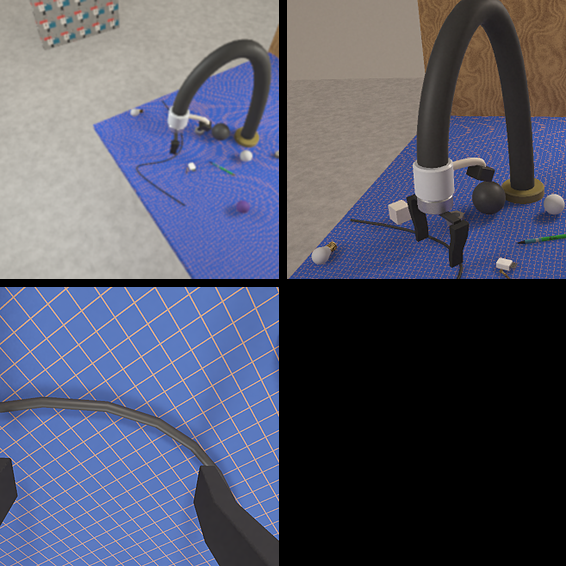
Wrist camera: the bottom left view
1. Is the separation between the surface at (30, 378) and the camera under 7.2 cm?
No
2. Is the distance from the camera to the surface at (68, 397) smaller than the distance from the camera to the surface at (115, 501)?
Yes
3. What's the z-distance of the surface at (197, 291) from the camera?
11.5 cm
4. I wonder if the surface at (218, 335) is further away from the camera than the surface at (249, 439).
No
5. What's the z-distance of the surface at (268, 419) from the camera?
14.3 cm
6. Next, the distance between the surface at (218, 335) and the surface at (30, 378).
9.1 cm
